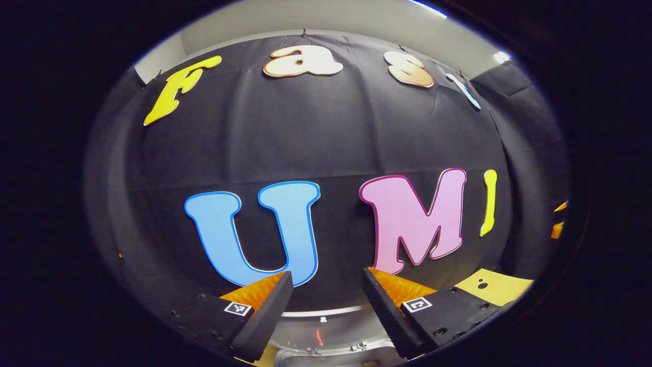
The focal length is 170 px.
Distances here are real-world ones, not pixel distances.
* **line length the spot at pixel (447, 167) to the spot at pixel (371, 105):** 298 mm
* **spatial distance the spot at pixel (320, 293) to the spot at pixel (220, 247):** 285 mm
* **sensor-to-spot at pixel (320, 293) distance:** 344 mm
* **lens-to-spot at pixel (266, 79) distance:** 341 mm
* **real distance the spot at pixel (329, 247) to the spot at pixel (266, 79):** 533 mm
